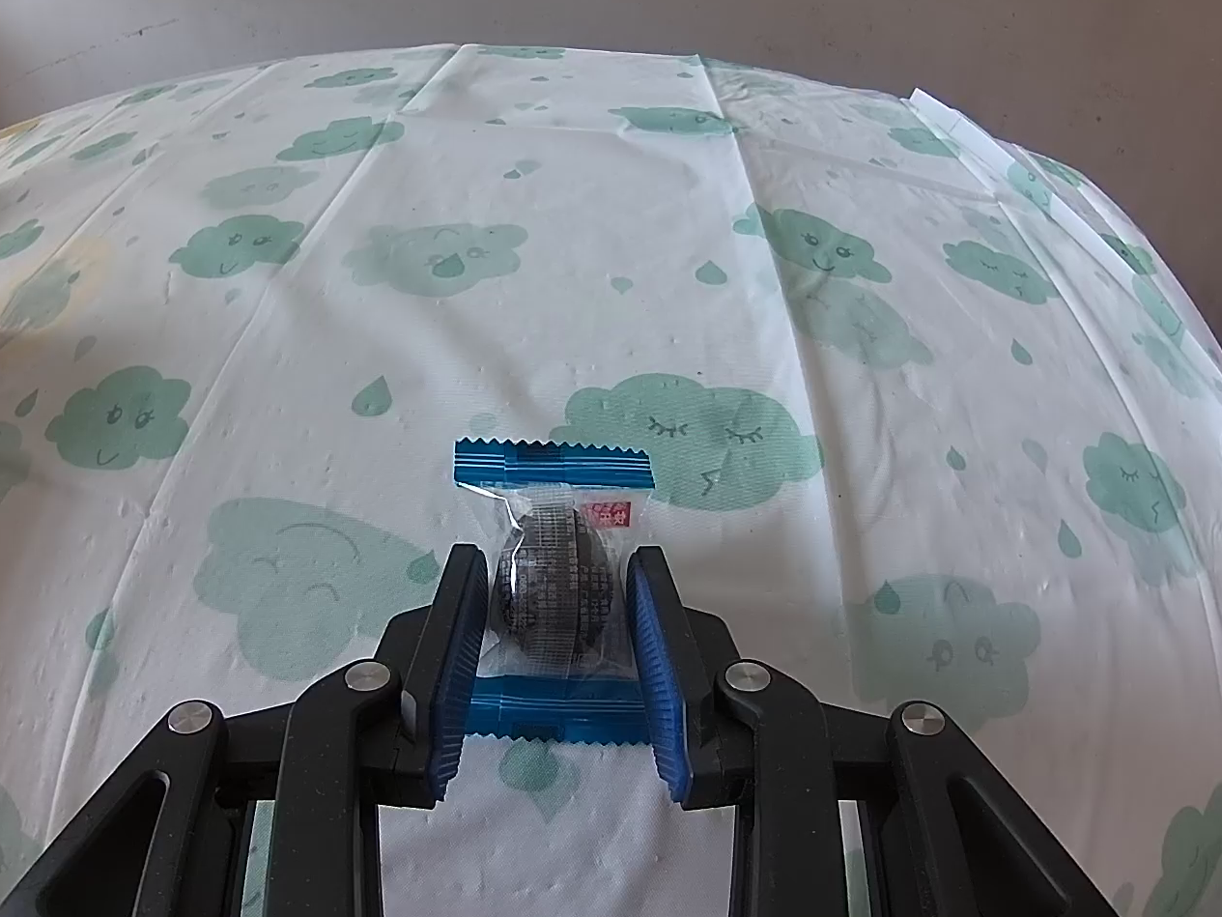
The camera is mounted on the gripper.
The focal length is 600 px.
Width of the dark round sweet near (552, 568) greater than 4 centimeters? Answer: No.
